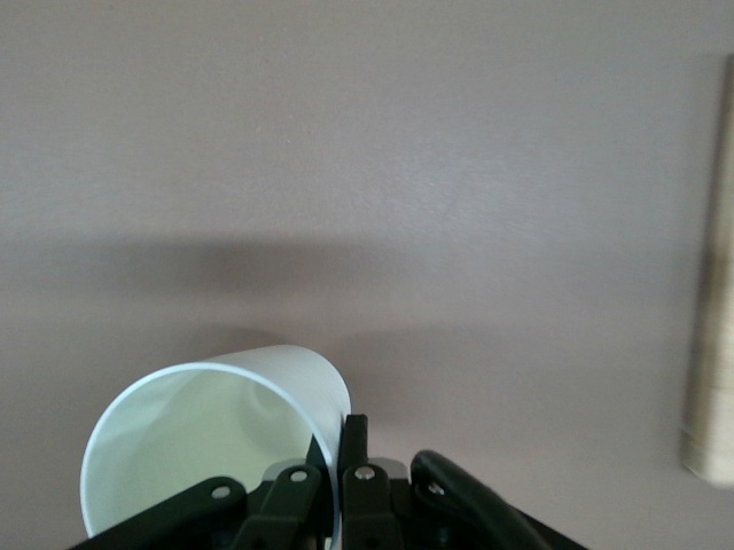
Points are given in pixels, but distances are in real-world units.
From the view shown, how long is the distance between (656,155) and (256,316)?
234mm

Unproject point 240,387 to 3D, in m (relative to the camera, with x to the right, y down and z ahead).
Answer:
(-0.065, 0.056, 0.223)

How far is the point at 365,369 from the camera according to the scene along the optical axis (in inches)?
9.67

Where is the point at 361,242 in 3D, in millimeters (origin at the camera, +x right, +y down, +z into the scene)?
(-4, -19, 239)

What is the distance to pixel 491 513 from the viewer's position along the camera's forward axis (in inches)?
3.88

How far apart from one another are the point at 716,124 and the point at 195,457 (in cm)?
31.0

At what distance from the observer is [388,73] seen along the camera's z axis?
23.0 centimetres

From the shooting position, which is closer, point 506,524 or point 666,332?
point 506,524

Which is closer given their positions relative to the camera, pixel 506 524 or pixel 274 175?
pixel 506 524

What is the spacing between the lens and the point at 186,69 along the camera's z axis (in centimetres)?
22.7

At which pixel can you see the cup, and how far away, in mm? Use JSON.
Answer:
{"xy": [207, 435], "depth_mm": 196}

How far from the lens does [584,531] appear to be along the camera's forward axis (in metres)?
0.259

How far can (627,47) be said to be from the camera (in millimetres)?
233

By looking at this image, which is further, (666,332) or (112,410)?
(666,332)

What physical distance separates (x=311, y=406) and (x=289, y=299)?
0.108 m

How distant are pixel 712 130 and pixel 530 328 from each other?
0.476 feet

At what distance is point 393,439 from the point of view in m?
0.250

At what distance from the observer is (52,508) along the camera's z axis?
0.814 ft
